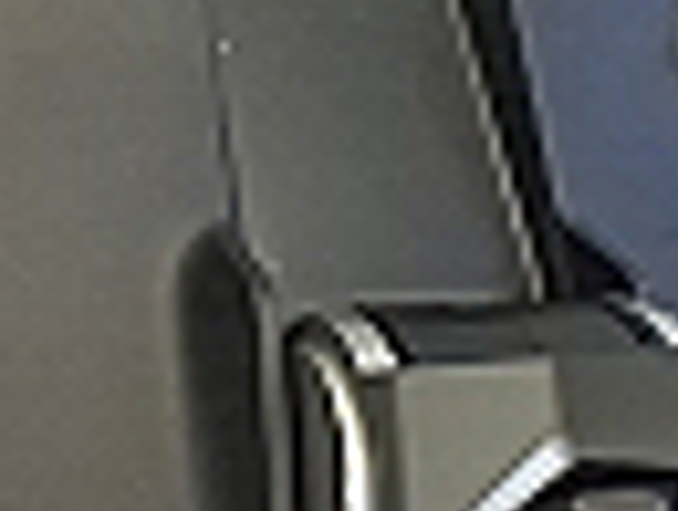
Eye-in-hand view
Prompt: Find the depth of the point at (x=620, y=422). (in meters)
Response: Around 0.266 meters

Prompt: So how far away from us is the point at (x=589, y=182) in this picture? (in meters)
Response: Around 0.558 meters

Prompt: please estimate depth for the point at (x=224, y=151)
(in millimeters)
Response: Around 469 millimeters

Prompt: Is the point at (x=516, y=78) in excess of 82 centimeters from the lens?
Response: No

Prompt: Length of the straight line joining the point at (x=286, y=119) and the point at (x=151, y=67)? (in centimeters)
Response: Around 9.0 centimeters

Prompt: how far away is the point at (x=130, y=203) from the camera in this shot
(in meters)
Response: Around 0.439 meters

